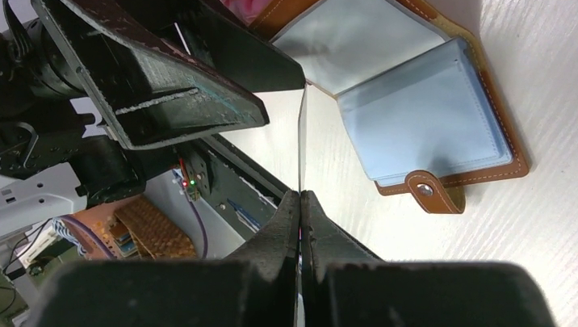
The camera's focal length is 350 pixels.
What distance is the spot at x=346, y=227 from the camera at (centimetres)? Roughly 31.3 cm from the viewpoint.
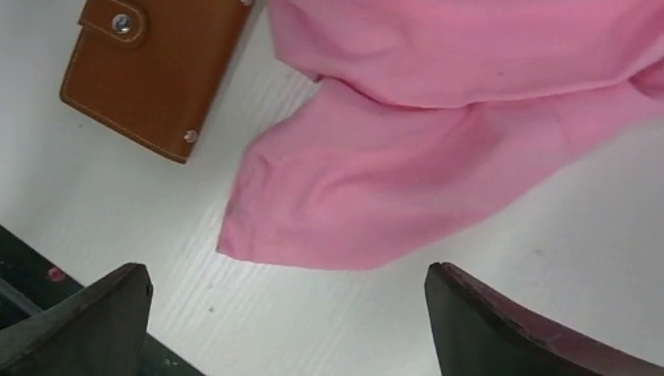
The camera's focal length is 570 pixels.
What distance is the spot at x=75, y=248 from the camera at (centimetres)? Roughly 31.2 cm from the viewpoint.
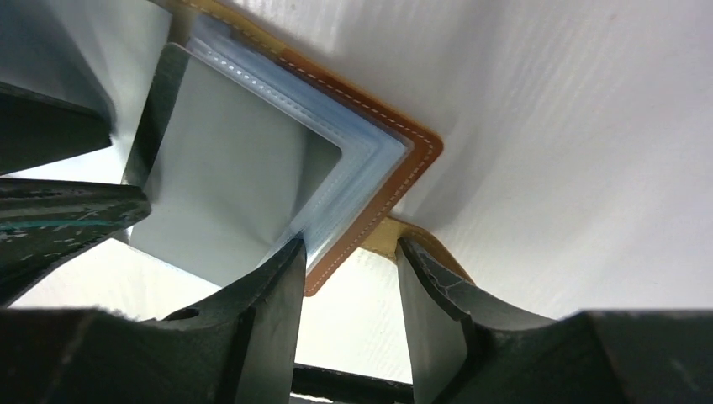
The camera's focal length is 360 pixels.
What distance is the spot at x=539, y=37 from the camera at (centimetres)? Roughly 10.0 cm from the viewpoint.
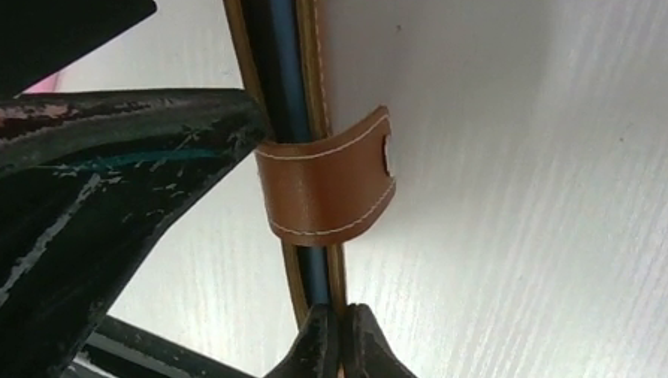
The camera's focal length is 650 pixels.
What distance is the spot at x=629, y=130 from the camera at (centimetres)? Roughly 16.6 cm from the viewpoint.
